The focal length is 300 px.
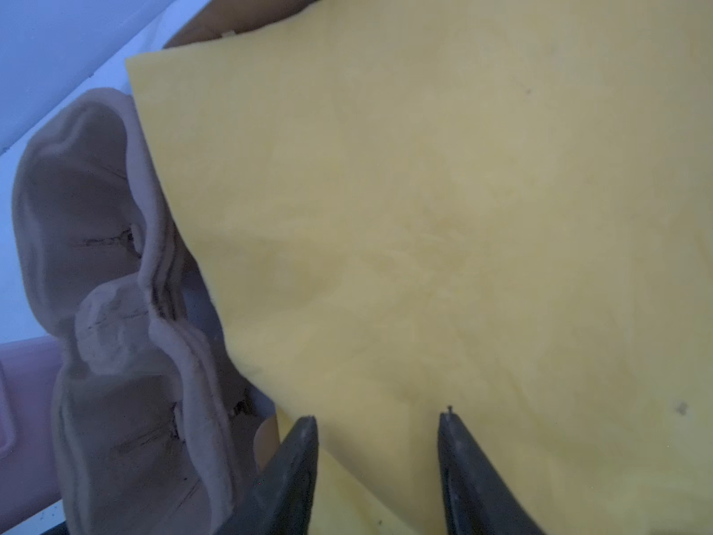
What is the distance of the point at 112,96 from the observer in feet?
0.475

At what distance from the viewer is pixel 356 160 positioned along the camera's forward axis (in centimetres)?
12.3

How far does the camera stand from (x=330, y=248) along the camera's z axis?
0.394 feet

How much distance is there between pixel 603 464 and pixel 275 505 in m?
0.104

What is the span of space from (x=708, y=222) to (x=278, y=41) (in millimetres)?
171

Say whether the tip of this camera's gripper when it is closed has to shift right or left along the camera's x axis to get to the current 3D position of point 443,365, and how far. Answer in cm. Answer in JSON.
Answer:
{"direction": "right", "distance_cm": 2.7}

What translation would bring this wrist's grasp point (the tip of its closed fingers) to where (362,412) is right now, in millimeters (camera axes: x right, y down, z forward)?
(-2, 0, 12)

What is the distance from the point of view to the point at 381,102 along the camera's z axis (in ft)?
0.402

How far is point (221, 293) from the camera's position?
4.91 inches

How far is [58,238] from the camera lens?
174 mm

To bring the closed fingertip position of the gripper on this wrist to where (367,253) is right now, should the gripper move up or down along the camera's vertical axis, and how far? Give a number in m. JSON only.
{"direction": "up", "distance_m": 0.053}

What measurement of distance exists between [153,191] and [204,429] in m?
0.096

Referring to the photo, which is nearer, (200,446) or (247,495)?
(247,495)

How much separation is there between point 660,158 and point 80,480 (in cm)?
27.6

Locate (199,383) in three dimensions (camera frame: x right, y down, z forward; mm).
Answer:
(-61, 42, 124)

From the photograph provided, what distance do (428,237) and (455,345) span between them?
0.039m

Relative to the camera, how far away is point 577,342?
9.9 cm

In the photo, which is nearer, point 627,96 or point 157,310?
point 627,96

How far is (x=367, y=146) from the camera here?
123 millimetres

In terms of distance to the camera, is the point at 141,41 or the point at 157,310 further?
the point at 141,41

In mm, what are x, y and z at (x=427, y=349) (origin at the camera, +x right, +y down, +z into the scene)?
(27, 28, 111)

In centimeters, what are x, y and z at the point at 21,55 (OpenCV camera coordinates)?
(-25.3, -15.1, 24.0)

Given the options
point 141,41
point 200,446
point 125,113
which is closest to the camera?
point 200,446

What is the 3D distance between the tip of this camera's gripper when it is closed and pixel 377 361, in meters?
0.023

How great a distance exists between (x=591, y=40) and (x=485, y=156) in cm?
5.3

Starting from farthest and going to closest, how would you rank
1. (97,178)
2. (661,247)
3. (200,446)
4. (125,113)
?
(97,178), (125,113), (200,446), (661,247)

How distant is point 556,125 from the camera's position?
0.105 m
